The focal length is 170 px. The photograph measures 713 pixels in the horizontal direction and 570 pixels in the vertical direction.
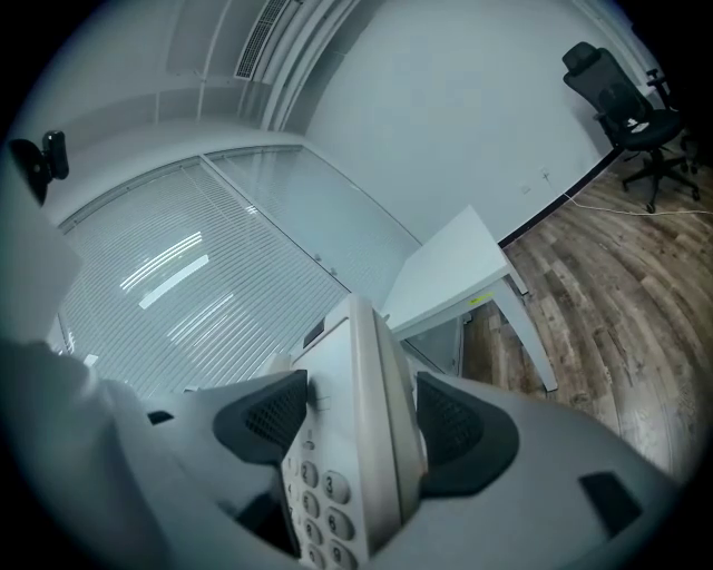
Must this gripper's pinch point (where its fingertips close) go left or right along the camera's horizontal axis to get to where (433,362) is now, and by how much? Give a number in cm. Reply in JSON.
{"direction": "right", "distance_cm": 48.1}

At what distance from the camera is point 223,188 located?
77.1 cm

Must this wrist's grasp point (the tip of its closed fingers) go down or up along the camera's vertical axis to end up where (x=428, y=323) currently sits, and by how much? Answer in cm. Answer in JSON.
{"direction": "down", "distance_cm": 7.4}

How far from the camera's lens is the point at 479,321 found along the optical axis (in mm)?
1216

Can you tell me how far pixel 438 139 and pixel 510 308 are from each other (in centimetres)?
156.3

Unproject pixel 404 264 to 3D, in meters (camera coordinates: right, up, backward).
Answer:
(0.360, 0.155, -1.266)

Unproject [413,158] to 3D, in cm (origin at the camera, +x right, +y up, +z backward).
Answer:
(50.9, 115.6, -129.1)

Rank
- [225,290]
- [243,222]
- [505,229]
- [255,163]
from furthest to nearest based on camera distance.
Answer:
[505,229], [255,163], [243,222], [225,290]

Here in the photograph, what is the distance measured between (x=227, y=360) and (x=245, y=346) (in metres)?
0.078

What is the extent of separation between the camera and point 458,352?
1.128 meters

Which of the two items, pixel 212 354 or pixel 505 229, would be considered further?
pixel 505 229

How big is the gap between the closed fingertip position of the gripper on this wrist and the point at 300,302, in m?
0.652

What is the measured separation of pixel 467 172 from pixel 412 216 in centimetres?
66.5

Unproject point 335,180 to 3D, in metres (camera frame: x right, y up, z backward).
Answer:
(-0.223, 1.028, -1.506)

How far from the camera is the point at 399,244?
4.739ft

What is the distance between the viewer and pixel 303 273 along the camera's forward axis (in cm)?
79.3

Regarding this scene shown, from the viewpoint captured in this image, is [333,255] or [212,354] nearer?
[212,354]

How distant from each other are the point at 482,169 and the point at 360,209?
117.2cm

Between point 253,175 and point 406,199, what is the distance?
1343mm

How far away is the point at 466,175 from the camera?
119.3 centimetres

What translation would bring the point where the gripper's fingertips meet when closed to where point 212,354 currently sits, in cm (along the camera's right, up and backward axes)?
(-49.5, -18.8, -33.9)

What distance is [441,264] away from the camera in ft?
2.161

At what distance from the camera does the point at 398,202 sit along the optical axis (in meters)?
1.563

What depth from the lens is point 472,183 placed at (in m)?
1.205

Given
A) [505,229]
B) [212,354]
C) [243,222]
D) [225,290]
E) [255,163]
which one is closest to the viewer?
[212,354]

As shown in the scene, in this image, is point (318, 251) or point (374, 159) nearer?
point (318, 251)

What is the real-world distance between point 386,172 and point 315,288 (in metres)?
1.387
